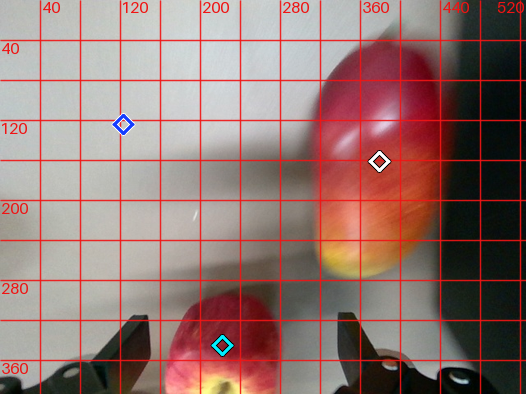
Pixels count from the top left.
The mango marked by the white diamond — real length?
roughly 0.109 m
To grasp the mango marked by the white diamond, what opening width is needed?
roughly 0.062 m
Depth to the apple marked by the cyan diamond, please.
roughly 0.161 m
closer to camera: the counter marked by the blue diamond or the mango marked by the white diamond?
the mango
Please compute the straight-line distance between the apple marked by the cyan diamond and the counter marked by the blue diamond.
roughly 0.135 m
